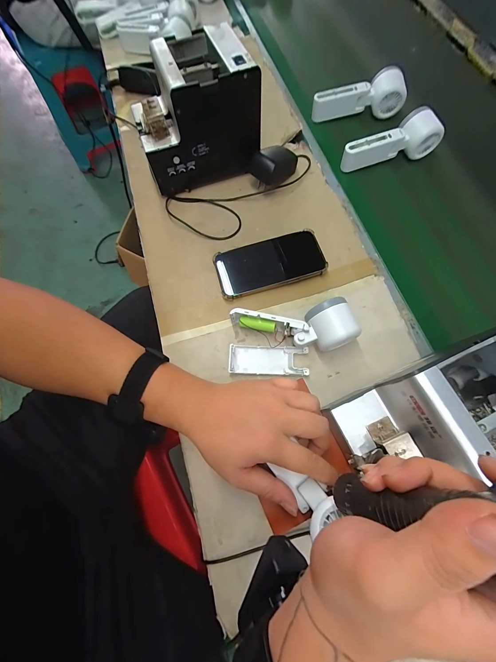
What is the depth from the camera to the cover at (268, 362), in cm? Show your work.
Edge pixels: (228, 366), (309, 369)
Real span across the line of sight ≈ 10.8 cm
Apparent span = √((309 − 228)² + (369 − 366)²) = 81 px
Focal length ≈ 270 px
Distance from the camera = focal length × real span / apparent span = 270 × 10.8 / 81 = 36.0 cm
